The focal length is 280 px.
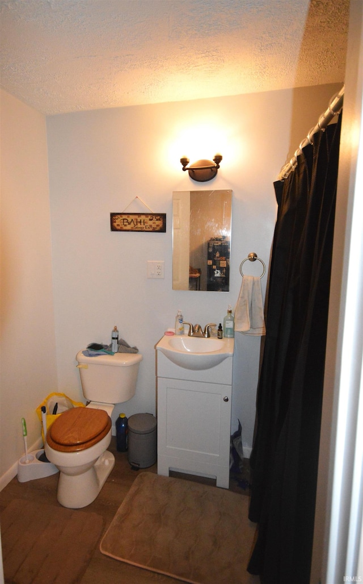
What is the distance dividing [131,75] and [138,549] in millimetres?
2552

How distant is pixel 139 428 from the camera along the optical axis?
1975 millimetres

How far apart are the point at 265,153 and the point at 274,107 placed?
273 millimetres

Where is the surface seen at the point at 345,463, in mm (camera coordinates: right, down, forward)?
(286, 300, 493)

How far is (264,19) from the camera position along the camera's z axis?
1193mm

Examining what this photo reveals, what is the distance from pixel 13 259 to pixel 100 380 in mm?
1010

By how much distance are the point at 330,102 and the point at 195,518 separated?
6.76ft

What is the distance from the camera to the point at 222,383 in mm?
1744

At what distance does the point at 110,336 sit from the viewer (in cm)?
224

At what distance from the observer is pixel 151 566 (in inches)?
54.4

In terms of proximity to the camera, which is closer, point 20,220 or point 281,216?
point 281,216

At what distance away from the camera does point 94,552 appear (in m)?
1.45

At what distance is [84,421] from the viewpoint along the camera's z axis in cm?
177

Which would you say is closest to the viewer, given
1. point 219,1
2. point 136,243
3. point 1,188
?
point 219,1

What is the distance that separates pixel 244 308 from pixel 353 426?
1389mm

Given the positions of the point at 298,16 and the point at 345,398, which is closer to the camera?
the point at 345,398

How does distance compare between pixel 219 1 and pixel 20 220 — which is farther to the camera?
pixel 20 220

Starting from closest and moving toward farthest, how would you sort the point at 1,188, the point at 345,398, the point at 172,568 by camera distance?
the point at 345,398 → the point at 172,568 → the point at 1,188

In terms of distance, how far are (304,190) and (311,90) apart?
1.05m

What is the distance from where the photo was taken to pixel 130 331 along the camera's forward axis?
86.1 inches

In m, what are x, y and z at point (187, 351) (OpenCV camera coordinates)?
(0.04, 0.38, 1.77)

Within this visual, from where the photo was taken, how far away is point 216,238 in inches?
76.9

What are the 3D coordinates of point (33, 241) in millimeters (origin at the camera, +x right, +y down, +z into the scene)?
(-1053, -358, 2010)
